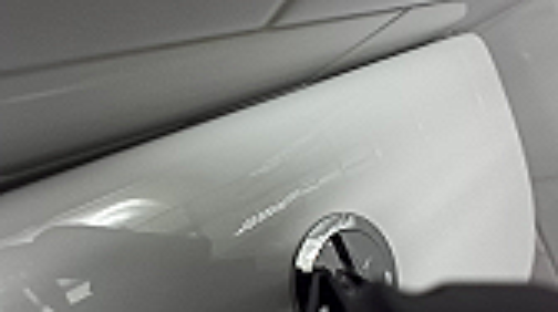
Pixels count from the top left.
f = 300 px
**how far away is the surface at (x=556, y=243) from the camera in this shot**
Depth: 28.3 centimetres.

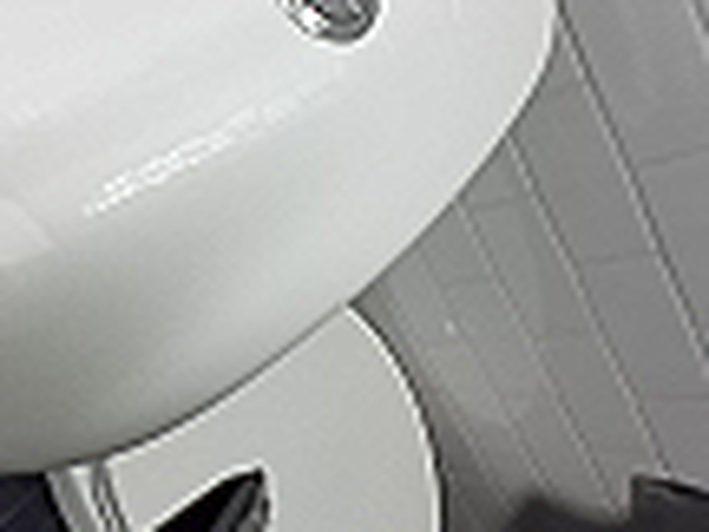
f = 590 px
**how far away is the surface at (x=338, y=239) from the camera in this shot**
Depth: 22.6 centimetres.

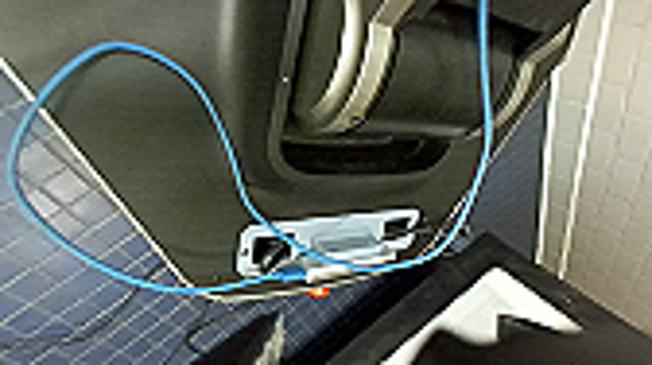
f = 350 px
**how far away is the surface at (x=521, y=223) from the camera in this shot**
Depth: 145.1 centimetres.

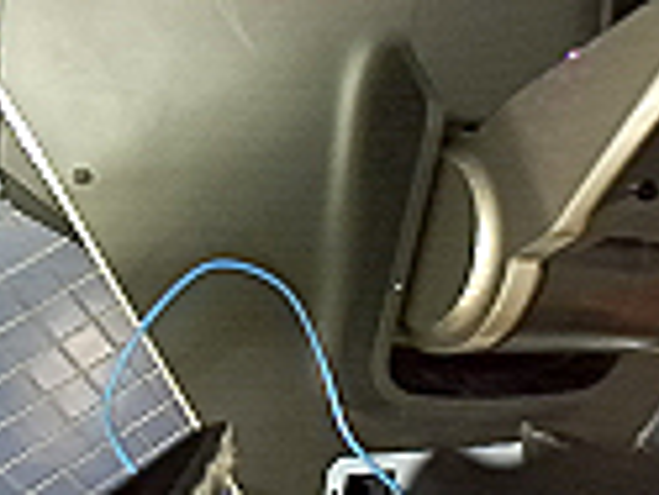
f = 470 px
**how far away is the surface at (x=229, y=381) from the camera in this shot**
Depth: 28.1 centimetres.

